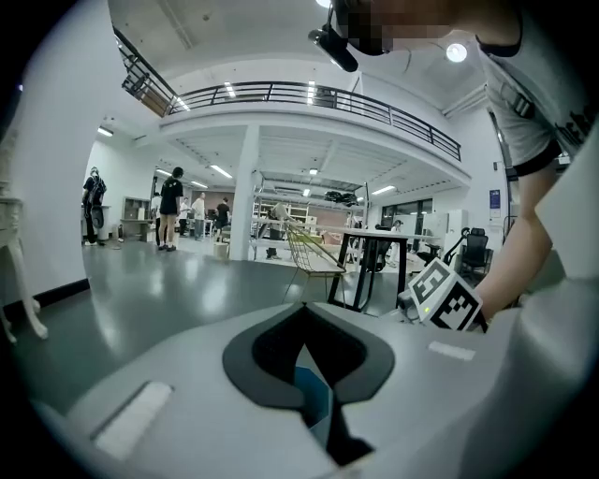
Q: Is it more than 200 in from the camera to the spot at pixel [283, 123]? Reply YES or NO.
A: NO.
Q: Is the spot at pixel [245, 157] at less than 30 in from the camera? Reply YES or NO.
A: NO.
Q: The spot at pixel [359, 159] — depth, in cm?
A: About 316.4 cm.
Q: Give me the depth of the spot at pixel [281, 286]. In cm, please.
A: About 149.5 cm.
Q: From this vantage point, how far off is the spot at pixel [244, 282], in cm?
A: About 148.0 cm.
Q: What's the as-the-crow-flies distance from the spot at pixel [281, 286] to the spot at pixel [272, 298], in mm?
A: About 272 mm.
